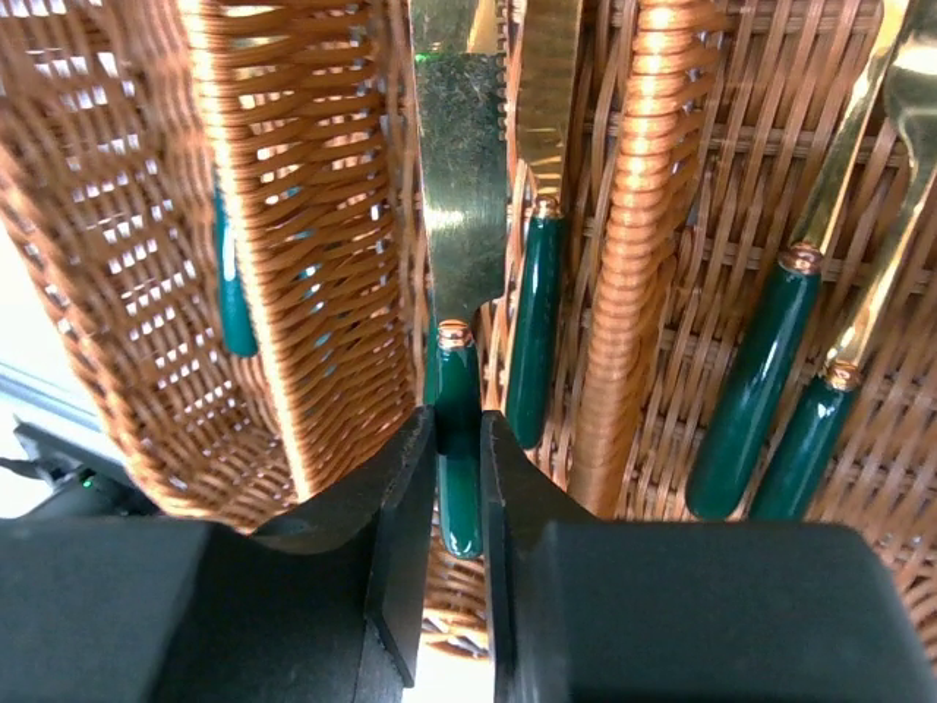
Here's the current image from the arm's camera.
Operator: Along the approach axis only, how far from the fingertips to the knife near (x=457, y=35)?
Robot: approximately 0.023 m
